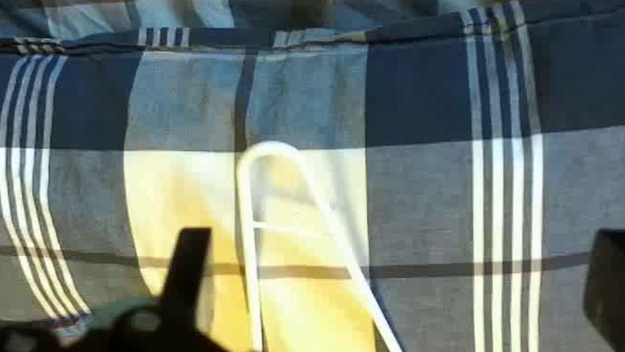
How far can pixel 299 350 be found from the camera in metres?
0.452

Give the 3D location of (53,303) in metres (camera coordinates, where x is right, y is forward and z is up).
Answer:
(-0.191, 0.501, -0.094)

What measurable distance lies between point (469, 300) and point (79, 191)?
259 millimetres

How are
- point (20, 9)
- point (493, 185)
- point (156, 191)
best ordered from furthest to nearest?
point (20, 9) > point (156, 191) > point (493, 185)

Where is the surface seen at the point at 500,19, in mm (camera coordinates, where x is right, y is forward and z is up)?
(116, 442, 97)

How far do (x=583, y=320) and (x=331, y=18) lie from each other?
261 mm

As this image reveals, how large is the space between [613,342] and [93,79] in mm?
398

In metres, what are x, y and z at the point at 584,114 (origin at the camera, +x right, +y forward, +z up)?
(0.152, 0.404, 0.034)

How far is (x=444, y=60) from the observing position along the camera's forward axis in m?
0.429

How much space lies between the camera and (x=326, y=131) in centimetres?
42.0

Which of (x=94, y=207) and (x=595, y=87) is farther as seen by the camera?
(x=94, y=207)

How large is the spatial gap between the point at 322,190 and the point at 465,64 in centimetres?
11.5

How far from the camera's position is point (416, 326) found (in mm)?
430

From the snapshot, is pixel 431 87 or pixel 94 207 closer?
pixel 431 87

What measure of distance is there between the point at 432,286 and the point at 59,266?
0.257 metres

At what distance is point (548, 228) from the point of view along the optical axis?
409 millimetres

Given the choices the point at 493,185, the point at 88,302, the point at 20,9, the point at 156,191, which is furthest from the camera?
the point at 20,9

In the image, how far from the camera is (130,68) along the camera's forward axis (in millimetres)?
470

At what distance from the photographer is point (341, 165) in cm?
41.5

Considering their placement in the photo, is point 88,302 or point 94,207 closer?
point 94,207

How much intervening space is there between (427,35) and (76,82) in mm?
238

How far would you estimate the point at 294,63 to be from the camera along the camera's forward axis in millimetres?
450

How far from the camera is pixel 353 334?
438mm
